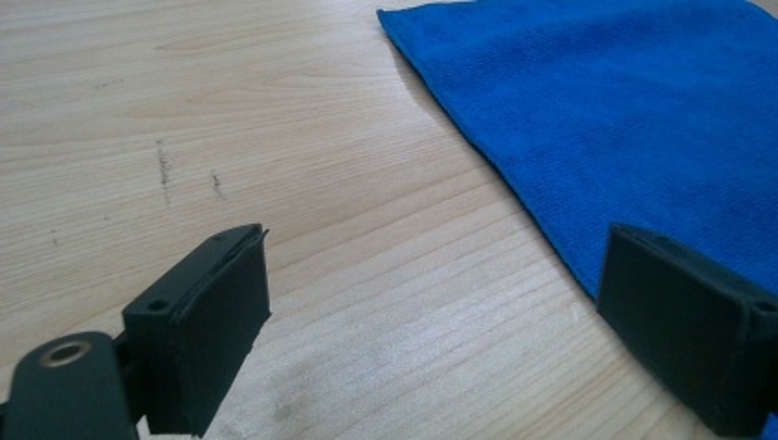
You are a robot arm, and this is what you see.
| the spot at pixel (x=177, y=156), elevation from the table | 0.000 m |
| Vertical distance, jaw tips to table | 0.045 m |
